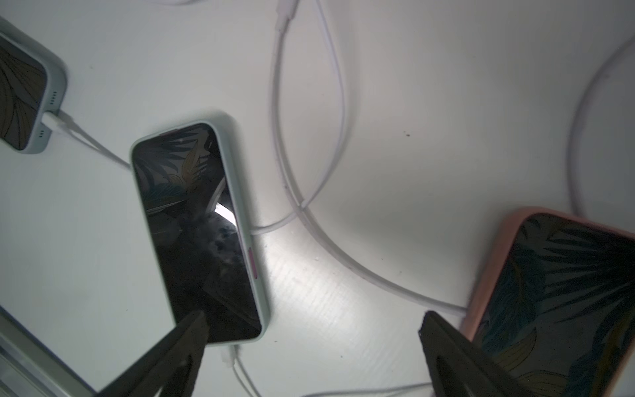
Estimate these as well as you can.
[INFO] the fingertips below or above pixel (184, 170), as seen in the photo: below
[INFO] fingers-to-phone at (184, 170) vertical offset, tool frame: up: 3.3 centimetres
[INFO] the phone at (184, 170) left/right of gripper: left
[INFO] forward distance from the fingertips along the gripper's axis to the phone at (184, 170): 8.3 centimetres
